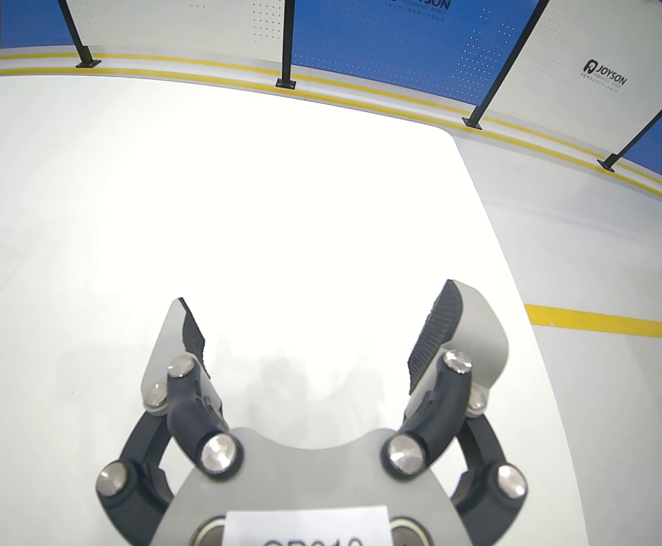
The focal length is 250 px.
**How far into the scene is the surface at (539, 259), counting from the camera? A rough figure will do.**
124 cm.

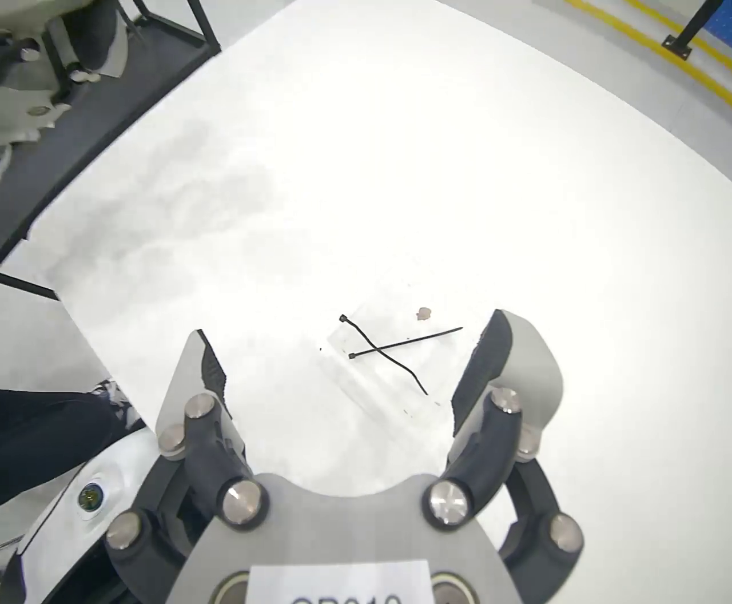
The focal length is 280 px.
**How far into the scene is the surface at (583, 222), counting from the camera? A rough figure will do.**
28 cm.

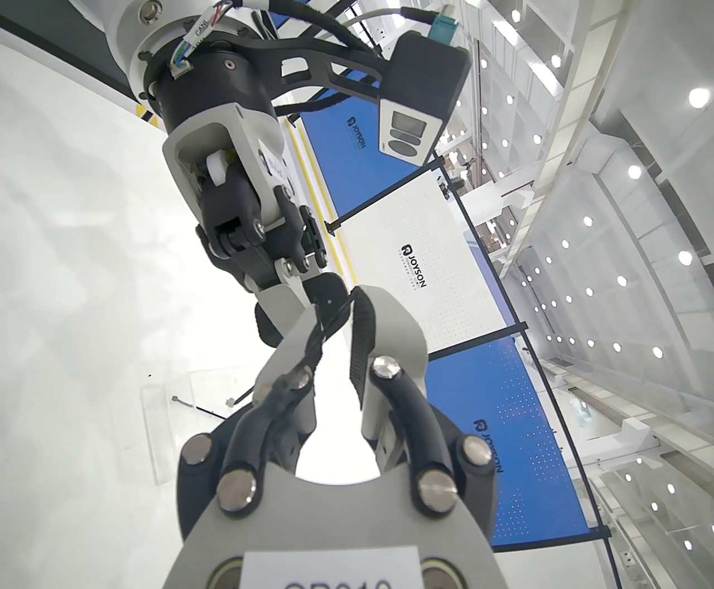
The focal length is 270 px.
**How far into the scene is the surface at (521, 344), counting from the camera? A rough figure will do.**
132 cm.

